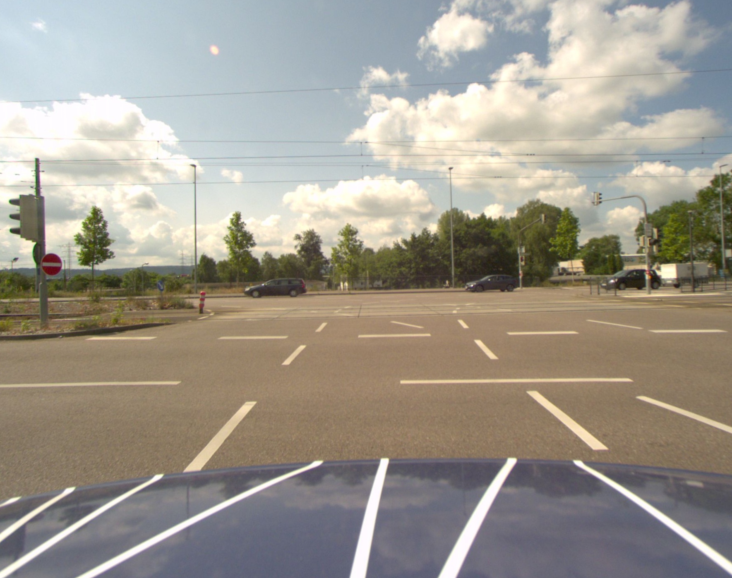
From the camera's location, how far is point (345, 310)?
15400 millimetres

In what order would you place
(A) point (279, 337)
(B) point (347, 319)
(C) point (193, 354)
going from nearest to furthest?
(C) point (193, 354)
(A) point (279, 337)
(B) point (347, 319)

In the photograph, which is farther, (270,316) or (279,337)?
(270,316)

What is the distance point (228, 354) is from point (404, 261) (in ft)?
212

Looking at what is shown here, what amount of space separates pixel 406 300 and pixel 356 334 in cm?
784

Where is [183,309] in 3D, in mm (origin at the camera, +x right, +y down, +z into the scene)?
(-7282, 799, 15478)

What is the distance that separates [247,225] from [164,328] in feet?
97.9

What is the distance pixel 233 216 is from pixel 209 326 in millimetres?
28686

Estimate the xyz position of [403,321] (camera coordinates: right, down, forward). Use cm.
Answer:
(99, 86, 984)

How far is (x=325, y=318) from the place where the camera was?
40.9ft

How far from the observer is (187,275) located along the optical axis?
126 feet

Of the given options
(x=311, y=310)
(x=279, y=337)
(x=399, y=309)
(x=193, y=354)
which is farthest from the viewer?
(x=311, y=310)

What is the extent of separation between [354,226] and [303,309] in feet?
76.6

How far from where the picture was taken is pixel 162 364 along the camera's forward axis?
698 centimetres

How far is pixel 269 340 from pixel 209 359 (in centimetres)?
177

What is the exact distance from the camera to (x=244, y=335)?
381 inches

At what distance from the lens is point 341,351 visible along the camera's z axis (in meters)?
7.52

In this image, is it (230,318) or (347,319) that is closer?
(347,319)

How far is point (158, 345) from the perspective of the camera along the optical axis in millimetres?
8611

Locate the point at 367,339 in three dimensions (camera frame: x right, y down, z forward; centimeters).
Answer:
(4, 114, 861)

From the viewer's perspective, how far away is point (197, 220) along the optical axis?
36.2 meters

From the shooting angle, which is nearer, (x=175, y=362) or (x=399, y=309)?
(x=175, y=362)

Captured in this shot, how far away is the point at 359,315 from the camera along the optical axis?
43.9 feet
